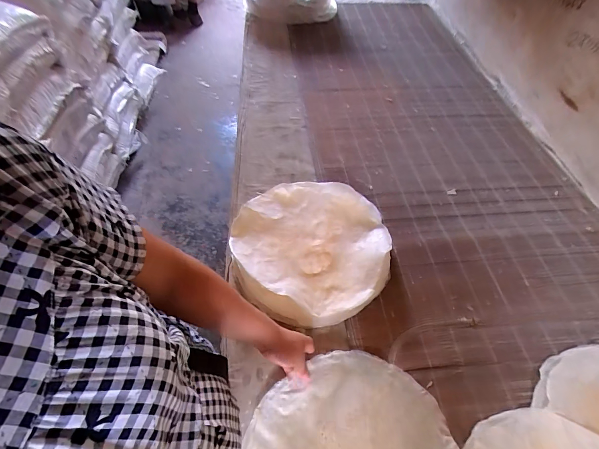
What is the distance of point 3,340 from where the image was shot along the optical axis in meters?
0.18

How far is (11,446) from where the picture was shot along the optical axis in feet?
0.55

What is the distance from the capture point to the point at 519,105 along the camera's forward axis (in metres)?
1.28

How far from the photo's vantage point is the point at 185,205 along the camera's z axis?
1846 mm

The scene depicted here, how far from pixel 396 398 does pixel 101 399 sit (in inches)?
19.46

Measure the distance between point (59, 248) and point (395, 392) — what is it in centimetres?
55.2

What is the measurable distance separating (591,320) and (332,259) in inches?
22.97

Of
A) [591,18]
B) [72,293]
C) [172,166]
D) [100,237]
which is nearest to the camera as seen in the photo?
[72,293]

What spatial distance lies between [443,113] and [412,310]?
931 millimetres

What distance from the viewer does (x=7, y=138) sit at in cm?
22.2

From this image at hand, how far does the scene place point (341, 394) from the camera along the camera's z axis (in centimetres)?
55.3

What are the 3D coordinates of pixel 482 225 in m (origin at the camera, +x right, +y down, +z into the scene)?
(0.501, 0.001, 0.849)

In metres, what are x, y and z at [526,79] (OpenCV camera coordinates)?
(0.924, -0.592, 1.265)

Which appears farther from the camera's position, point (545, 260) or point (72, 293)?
point (545, 260)

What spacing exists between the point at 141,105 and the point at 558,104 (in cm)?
240.8

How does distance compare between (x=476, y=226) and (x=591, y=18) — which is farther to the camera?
(x=591, y=18)

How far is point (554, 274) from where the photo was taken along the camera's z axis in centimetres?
75.8

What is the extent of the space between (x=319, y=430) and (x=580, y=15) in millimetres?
1476

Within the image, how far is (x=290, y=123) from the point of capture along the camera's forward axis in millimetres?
1144

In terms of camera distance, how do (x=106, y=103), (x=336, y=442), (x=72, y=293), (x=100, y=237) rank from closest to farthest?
(x=72, y=293) < (x=100, y=237) < (x=336, y=442) < (x=106, y=103)

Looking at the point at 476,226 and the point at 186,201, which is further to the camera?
the point at 186,201

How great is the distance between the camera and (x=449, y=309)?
672 millimetres

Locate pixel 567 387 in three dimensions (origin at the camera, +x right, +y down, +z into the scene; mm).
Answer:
(499, 303, 577)
